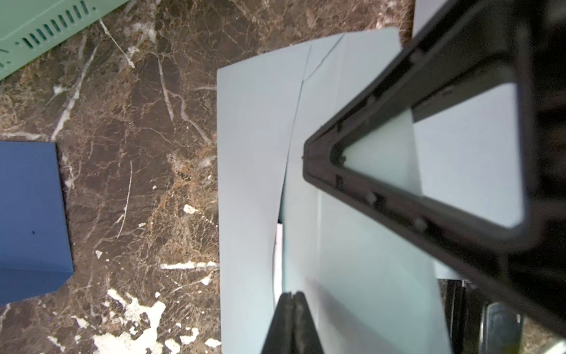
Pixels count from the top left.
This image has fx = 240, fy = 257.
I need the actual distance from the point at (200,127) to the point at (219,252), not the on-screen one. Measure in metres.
0.100 m

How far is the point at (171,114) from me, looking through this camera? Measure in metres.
0.189 m

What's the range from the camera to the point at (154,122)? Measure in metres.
0.192 m

